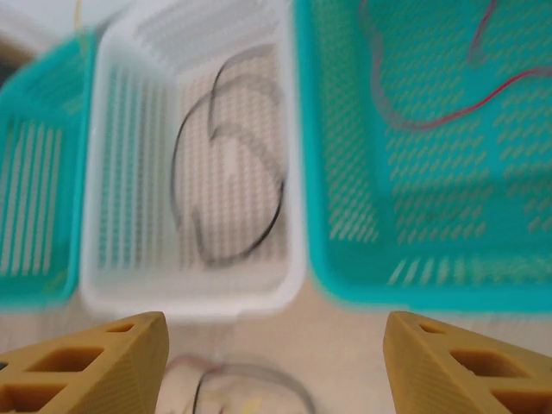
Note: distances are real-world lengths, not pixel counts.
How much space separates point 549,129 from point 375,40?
7.13 inches

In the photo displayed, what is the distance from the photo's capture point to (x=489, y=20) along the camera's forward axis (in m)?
0.30

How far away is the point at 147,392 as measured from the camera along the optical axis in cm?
8.2

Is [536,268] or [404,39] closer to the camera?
[536,268]

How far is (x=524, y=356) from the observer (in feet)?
0.22

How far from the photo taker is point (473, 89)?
30.0 cm

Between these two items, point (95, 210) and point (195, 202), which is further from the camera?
point (195, 202)

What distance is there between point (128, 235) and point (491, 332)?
37.6cm

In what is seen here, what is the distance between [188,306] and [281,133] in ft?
0.69

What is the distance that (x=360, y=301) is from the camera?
0.22 metres

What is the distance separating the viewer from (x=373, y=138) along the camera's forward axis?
1.091ft

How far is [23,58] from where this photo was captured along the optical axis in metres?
0.60

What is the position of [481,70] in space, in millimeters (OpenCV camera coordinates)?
(185, -120, 300)

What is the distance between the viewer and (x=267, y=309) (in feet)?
0.83

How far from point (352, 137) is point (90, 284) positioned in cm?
30.6

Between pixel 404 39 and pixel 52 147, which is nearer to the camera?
pixel 404 39

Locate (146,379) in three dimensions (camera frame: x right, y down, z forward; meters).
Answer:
(-0.031, 0.042, 0.081)

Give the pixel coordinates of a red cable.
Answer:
[505, 84]
